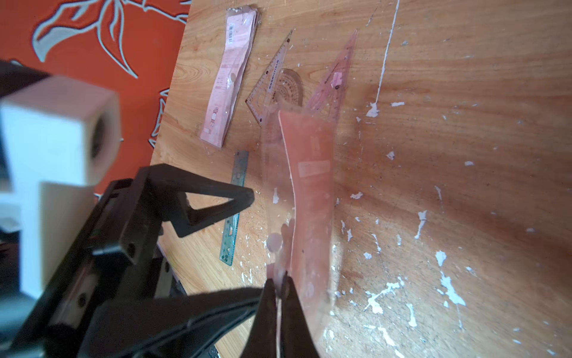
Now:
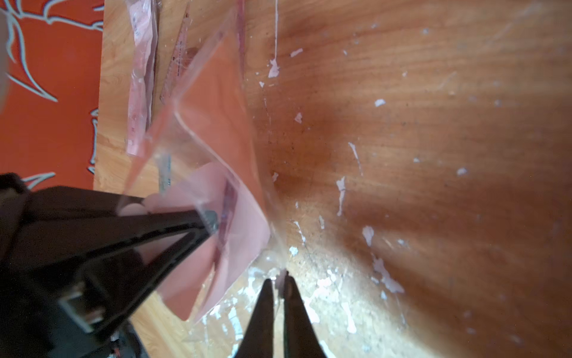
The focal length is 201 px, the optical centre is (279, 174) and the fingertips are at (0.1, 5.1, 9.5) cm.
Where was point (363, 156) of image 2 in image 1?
[447, 199]
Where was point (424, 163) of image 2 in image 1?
[499, 217]
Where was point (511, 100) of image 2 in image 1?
out of view
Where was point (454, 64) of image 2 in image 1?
[539, 153]
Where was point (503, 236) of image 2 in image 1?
[555, 281]
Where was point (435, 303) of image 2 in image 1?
[490, 317]
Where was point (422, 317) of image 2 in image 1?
[477, 325]
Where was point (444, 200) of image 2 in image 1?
[512, 247]
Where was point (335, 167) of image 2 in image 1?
[419, 201]
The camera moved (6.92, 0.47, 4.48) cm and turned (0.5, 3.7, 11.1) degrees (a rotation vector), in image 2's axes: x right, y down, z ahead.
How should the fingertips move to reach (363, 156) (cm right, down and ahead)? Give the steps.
In image 1: (447, 199)
Lens distortion: small
Without the rotation = (447, 199) rotated by (-0.5, -3.7, -11.1) degrees = (428, 169)
Disparity in x = 428 - 363 = 65 px
Pixels from centre = 428 - 279 = 149 px
Depth = (focal length · move right - pixels from centre · move ahead) / disparity = (201 · 6.92 - 149 · 4.48) / 65 = (1390.92 - 667.52) / 65 = 723.4 / 65 = 11.1 cm
Right of the camera = (x - centre x) · depth / focal length = (363 - 279) · 11.1 / 201 = 4.6 cm
Down from the camera = (y - centre y) · depth / focal length = (156 - 174) · 11.1 / 201 = -1.0 cm
Offset = (right, down, depth) - fingertips = (4.6, -1.0, 11.1) - (0.1, 5.1, 9.5) = (4.5, -6.1, 1.6) cm
If I closed now, would that point be between the fingertips? no
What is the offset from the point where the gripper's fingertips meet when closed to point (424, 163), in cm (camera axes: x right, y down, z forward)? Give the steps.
In image 1: (499, 217)
Lens distortion: small
Without the rotation = (499, 217) rotated by (-0.5, -3.7, -11.1) degrees = (476, 177)
Disparity in x = 476 - 424 = 52 px
Pixels from centre = 476 - 279 = 197 px
Depth = (focal length · move right - pixels from centre · move ahead) / disparity = (201 · 6.92 - 197 · 4.48) / 52 = (1390.92 - 882.56) / 52 = 508.36 / 52 = 9.8 cm
Right of the camera = (x - centre x) · depth / focal length = (424 - 279) · 9.8 / 201 = 7.1 cm
Down from the camera = (y - centre y) · depth / focal length = (163 - 174) · 9.8 / 201 = -0.5 cm
Offset = (right, down, depth) - fingertips = (7.1, -0.5, 9.8) - (0.1, 5.1, 9.5) = (7.0, -5.6, 0.3) cm
If I closed now, would that point be between the fingertips? no
